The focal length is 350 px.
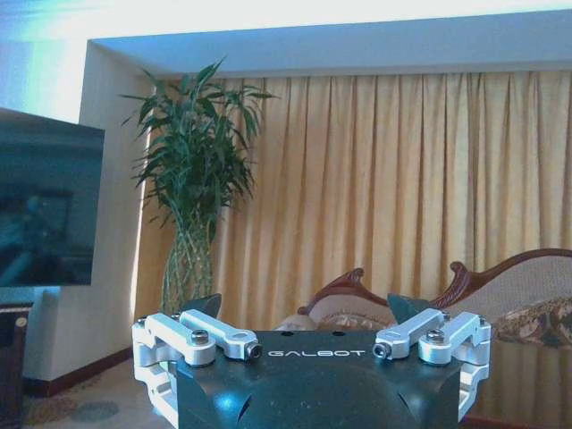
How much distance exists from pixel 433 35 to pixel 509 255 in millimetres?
1576

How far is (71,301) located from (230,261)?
1.11m

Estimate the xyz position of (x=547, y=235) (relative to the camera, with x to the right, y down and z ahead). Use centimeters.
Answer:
(179.8, 11.5, 241.4)

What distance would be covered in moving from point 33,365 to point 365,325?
6.678 feet

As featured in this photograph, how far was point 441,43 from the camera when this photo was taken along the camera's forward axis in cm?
210.4

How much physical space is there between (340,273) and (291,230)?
1.641 feet

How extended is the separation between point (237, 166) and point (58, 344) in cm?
158.4

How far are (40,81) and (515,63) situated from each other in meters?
3.21

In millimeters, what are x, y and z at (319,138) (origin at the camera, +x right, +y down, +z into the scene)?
(250, -634, 2757)

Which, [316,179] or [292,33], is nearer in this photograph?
[292,33]

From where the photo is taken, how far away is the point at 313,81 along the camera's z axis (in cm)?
280.1

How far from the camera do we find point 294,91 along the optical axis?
111.28 inches

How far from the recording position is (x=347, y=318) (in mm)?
1825

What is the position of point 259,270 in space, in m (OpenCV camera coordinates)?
(-0.219, 0.403, 2.760)

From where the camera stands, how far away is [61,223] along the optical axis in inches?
78.38

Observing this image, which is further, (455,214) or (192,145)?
(455,214)

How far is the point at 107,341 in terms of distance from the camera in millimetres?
2618

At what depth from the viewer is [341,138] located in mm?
2721

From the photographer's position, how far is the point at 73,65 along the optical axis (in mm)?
2278

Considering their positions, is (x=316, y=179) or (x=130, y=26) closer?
(x=130, y=26)

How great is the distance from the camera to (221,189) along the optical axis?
83.30 inches
